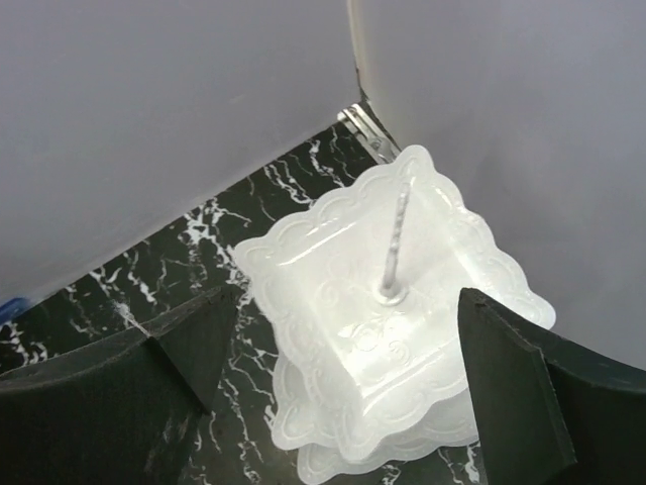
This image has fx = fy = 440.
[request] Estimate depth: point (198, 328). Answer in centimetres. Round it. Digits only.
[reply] 12
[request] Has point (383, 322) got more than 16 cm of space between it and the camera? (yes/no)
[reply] yes
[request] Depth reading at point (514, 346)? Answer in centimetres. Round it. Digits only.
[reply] 9
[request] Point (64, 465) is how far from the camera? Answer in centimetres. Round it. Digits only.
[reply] 7
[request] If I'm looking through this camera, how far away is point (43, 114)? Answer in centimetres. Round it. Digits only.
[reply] 43
